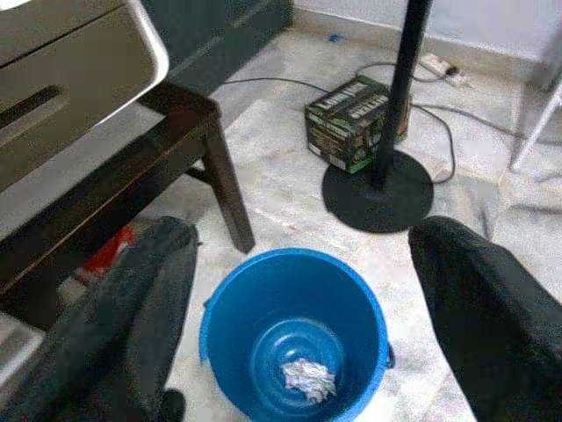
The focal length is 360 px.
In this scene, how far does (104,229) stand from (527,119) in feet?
3.65

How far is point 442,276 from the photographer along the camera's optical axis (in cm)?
8.6

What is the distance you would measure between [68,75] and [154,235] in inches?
13.78

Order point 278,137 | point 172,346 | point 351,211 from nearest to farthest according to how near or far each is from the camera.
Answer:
point 172,346 < point 351,211 < point 278,137

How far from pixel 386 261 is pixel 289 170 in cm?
36.1

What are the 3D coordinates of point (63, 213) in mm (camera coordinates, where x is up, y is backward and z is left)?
(-5, -445, 268)

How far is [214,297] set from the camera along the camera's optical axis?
0.55 m

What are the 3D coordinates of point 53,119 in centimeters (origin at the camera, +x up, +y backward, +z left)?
(8.8, -35.0, 22.1)

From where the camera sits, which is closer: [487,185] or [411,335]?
[411,335]

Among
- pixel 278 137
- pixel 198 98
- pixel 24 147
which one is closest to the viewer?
pixel 24 147

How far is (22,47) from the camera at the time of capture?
1.044ft

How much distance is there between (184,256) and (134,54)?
0.38m

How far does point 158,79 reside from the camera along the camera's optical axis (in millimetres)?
427

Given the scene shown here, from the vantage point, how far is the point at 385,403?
26.06 inches

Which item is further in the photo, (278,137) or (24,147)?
(278,137)

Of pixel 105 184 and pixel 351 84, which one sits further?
pixel 351 84

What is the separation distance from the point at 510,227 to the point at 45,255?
90.8 cm

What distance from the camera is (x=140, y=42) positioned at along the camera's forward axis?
397 millimetres

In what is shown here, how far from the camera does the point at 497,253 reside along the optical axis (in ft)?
0.24

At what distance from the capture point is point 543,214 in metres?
0.84

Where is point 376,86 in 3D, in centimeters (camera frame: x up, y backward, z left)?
(32.8, -95.5, -25.8)

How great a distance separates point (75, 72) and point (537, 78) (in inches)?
49.32

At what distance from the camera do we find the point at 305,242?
2.849 feet
